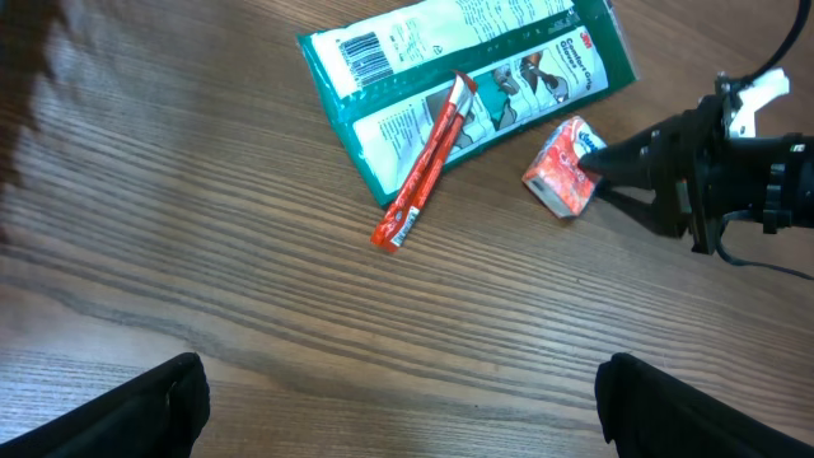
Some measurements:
If the wrist rolled 180 degrees so the camera is upside down, would the green packet located at [538, 48] show up to the right or left of the barcode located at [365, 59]? left
Which side of the frame, left or right, would you cut away to lose the green packet located at [538, 48] while keeping the barcode? right
